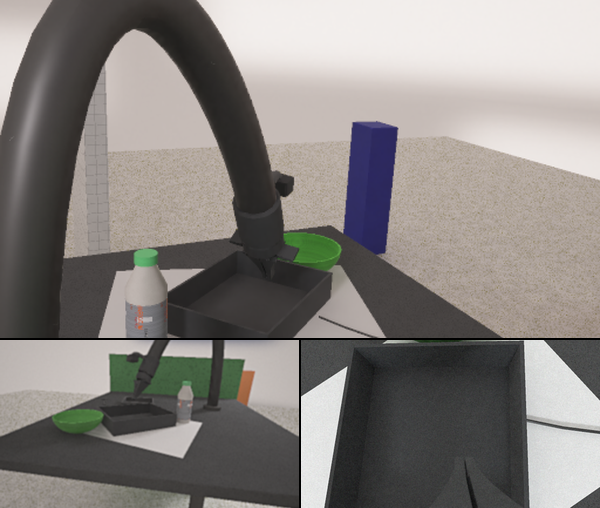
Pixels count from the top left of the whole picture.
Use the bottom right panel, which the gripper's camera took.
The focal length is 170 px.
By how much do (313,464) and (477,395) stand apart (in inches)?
9.21

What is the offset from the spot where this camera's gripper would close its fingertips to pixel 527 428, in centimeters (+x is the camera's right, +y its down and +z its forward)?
(8.4, -2.7, 7.8)

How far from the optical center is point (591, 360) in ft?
0.698

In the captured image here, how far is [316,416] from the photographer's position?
0.235 metres

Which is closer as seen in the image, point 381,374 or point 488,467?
point 488,467

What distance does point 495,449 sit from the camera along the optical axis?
0.201 meters

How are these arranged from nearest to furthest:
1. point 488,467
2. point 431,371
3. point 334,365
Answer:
point 488,467 < point 431,371 < point 334,365

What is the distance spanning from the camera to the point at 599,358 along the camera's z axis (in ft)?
0.697

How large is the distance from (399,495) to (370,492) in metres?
0.036

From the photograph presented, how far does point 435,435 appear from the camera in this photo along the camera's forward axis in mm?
211

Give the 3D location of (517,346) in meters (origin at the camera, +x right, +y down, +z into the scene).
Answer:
(0.071, -0.082, 0.178)

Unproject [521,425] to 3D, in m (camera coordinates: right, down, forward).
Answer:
(0.068, 0.001, 0.161)

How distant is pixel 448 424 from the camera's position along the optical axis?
8.36 inches

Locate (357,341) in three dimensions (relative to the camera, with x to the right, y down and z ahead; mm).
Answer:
(-139, -122, 251)

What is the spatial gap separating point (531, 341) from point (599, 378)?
0.312 feet

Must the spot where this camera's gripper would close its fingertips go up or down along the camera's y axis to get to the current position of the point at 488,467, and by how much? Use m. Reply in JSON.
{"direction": "down", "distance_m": 0.020}

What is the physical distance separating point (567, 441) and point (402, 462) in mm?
199

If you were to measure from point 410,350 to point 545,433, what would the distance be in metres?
0.187

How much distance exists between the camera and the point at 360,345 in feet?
0.631

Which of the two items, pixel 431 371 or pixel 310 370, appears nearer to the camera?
pixel 431 371

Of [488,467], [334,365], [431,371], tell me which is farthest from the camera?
[334,365]

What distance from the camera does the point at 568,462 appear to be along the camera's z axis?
194 millimetres

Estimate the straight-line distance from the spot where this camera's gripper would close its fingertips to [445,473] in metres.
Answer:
0.081

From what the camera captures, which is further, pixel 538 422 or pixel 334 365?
pixel 334 365

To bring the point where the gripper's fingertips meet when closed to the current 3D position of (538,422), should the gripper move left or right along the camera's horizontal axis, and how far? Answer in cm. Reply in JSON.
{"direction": "right", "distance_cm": 9.5}

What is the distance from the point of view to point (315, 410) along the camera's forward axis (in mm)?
237

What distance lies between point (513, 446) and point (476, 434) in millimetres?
44
